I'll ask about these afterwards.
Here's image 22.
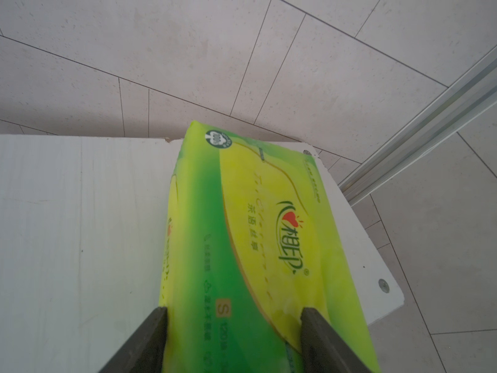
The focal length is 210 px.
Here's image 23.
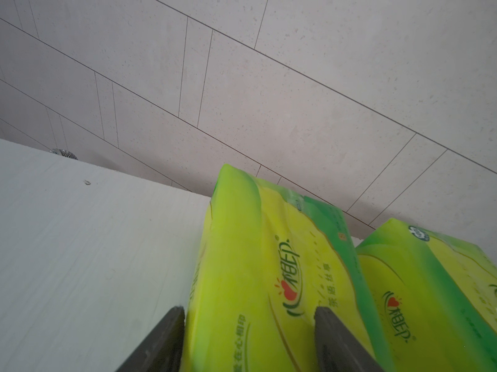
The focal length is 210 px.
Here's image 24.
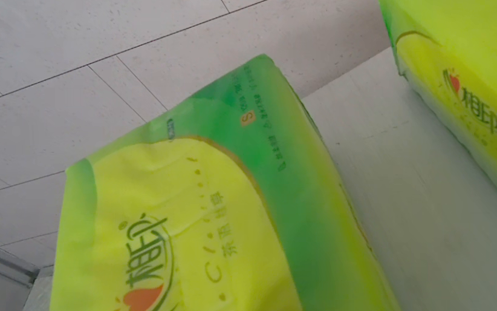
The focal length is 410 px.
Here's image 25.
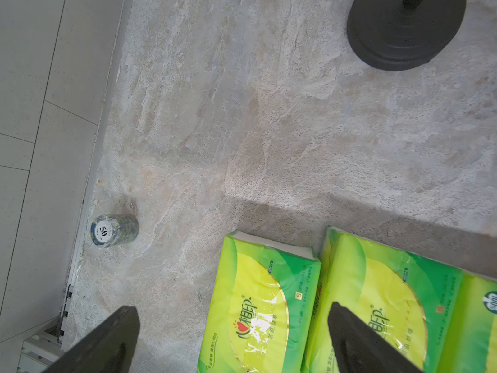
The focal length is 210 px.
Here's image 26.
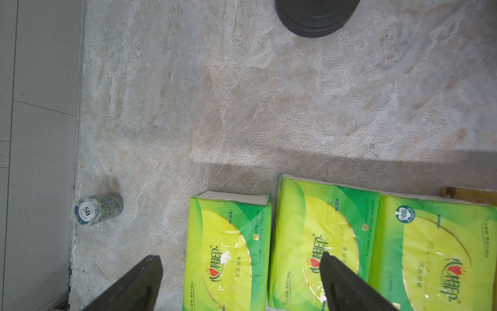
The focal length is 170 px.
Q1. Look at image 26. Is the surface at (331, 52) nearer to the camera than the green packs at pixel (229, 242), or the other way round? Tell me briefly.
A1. The closer one is the green packs at pixel (229, 242).

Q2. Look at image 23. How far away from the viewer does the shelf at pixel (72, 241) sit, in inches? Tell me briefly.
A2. The depth is 6in.

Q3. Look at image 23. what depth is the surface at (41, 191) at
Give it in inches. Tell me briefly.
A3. It's 6in away.

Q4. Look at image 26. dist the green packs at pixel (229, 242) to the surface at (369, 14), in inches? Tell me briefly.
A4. Around 13in, point to point.

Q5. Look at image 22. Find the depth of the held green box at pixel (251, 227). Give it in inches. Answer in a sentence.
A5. The camera is 4in from the held green box at pixel (251, 227).

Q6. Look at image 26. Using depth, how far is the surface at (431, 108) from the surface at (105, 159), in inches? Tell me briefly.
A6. Best guess: 19in.

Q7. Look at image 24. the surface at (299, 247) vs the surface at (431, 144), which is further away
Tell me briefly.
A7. My answer is the surface at (431, 144).

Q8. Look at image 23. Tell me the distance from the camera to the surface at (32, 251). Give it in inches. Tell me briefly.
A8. 5in.

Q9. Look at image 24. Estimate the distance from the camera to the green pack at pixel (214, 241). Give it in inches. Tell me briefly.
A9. The green pack at pixel (214, 241) sits about 5in away.

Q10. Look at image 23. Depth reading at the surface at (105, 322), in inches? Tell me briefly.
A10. I'd say 5in.

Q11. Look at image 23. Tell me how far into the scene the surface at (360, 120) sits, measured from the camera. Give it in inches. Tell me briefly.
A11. Approximately 10in.

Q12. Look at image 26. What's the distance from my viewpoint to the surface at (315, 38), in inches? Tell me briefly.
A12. Approximately 9in.

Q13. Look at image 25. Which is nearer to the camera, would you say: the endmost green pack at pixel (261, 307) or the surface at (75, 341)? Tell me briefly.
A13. I'd say the endmost green pack at pixel (261, 307).

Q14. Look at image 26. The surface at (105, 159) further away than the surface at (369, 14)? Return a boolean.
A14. True

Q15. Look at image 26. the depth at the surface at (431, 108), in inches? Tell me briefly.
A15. 9in from the camera.

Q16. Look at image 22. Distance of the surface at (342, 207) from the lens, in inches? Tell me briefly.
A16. About 11in from the camera.

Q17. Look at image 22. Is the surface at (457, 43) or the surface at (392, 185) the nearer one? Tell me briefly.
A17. It looks like the surface at (457, 43) is nearer.

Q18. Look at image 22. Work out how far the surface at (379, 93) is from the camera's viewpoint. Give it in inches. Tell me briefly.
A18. About 12in from the camera.

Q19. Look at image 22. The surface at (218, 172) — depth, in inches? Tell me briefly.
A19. Around 4in.

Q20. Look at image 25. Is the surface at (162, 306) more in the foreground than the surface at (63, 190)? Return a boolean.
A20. True

